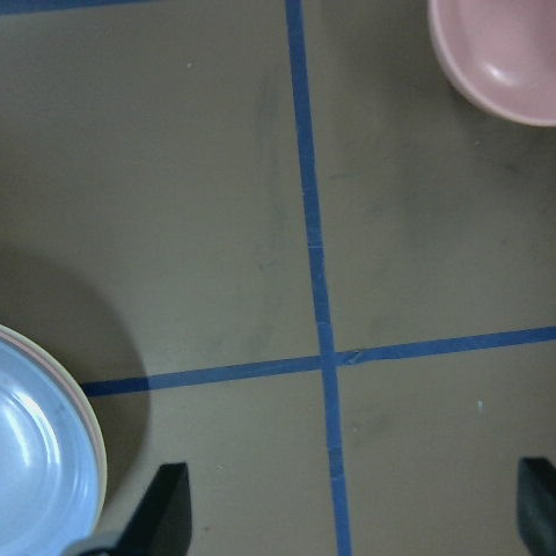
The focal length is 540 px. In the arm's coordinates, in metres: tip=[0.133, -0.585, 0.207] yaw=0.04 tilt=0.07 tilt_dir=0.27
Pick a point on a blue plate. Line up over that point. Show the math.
Blue plate: pixel (19, 472)
Spot straight below the gripper: (310, 342)
Gap right in the picture ≈ -0.192 m
Gap up in the picture ≈ -0.079 m
Picture right, in the arm's axes = (cos(yaw), sin(yaw)) = (cos(0.04), sin(0.04)) = (0.999, 0.040)
Picture up, in the arm's axes = (-sin(yaw), cos(yaw)) = (-0.040, 0.999)
Move = gap right × picture right + gap up × picture up = -0.192 × (0.999, 0.040) + (-0.079) × (-0.040, 0.999) = (-0.189, -0.087) m
Target = tip + move = (0.133, -0.585) + (-0.189, -0.087) = (-0.056, -0.672) m
Distance to move = √((-0.189)² + (-0.087)²) = 0.208 m
Already lined up (within 0.02 m)? 0.208 ≥ 0.02, so no
